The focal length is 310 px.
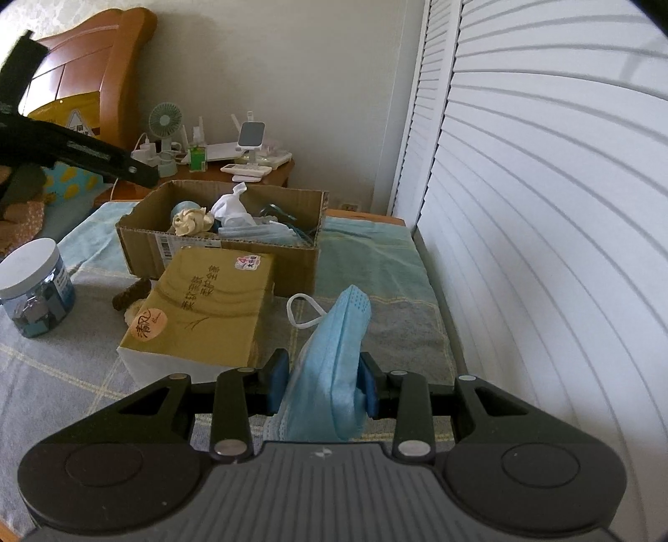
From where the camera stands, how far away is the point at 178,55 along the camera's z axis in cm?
71.6

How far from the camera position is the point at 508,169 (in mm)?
229

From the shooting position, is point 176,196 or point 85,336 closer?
point 85,336

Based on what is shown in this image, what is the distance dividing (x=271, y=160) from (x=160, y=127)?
336mm

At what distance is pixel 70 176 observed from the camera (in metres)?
0.629

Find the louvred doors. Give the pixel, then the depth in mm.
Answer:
[543, 209], 180 mm

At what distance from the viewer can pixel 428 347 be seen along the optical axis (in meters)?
0.276

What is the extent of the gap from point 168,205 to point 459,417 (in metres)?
0.430

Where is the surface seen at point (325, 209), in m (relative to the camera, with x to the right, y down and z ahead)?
(0.000, -0.086, 0.337)

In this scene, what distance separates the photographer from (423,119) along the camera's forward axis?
0.644m

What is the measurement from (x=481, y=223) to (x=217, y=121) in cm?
90.9

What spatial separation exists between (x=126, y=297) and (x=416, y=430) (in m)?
0.296

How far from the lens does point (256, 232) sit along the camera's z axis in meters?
0.305

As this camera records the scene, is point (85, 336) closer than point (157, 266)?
Yes

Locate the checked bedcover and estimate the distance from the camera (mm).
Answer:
[376,267], 374 mm

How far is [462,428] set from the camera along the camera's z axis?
2.73 inches

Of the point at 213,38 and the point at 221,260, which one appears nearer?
the point at 221,260

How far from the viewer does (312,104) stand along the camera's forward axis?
83.4 centimetres

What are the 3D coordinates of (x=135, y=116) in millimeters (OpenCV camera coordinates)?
(-603, -545, 741)
